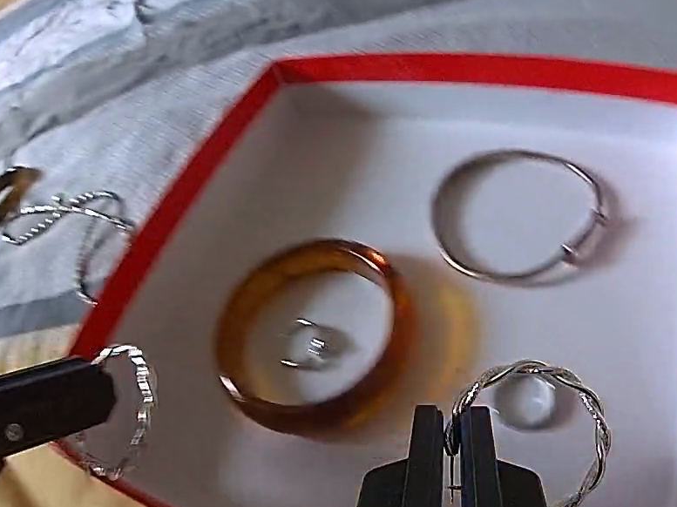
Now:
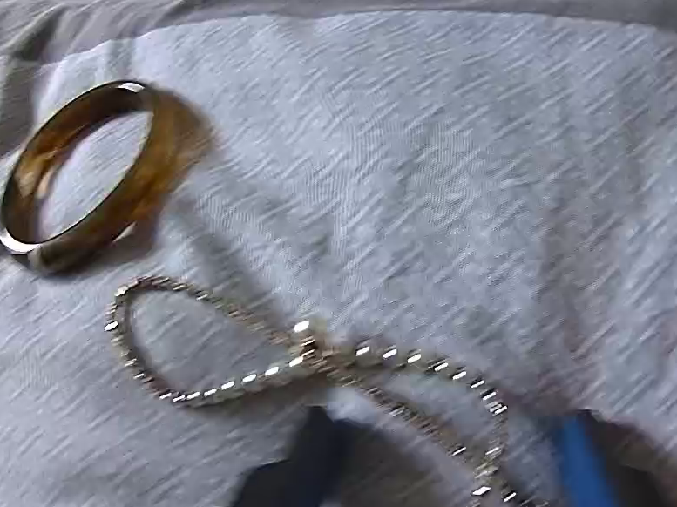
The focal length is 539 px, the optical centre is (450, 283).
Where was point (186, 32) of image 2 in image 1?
[34, 143]
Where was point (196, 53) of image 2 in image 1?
[37, 149]
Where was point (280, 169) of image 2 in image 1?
[60, 170]
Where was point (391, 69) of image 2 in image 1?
[101, 126]
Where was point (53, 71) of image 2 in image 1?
out of view
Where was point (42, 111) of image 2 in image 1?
out of view
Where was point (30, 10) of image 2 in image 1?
out of view
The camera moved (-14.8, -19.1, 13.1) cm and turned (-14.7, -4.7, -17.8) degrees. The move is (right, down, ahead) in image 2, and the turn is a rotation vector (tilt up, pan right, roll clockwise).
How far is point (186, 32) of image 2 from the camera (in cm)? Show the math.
Match in image 1: (34, 143)
Lens distortion: too large to triangulate
Estimated depth ~ 16.8 cm
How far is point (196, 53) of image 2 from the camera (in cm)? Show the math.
Match in image 1: (37, 149)
Lens distortion: too large to triangulate
Estimated depth ~ 16.1 cm
